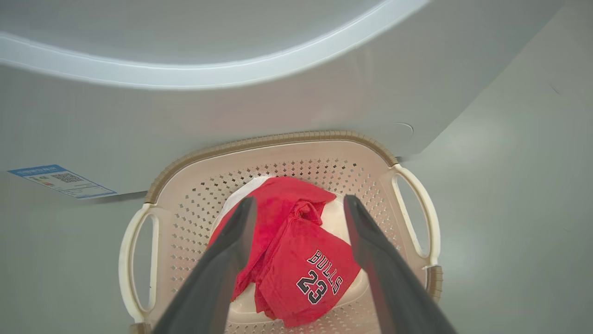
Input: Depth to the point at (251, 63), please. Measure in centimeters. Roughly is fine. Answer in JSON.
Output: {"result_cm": 19}
